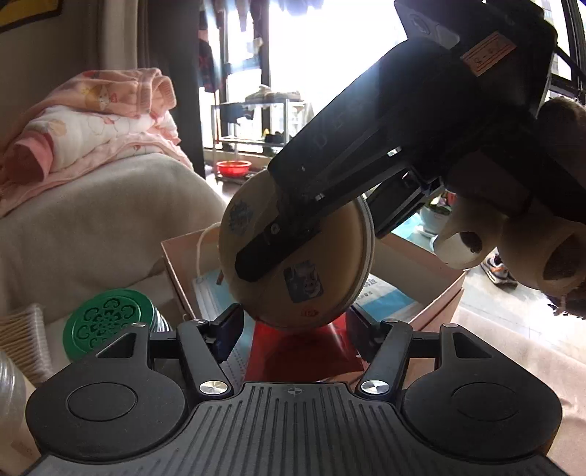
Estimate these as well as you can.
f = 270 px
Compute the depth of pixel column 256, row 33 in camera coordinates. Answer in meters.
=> about 2.015 m
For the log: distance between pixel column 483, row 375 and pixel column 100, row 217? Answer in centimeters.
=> about 31.1 cm
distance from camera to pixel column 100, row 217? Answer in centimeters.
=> about 23.0 cm
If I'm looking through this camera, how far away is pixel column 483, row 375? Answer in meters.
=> about 0.055 m
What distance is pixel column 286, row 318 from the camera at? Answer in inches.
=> about 4.8 in
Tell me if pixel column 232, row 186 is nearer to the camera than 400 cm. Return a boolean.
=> true
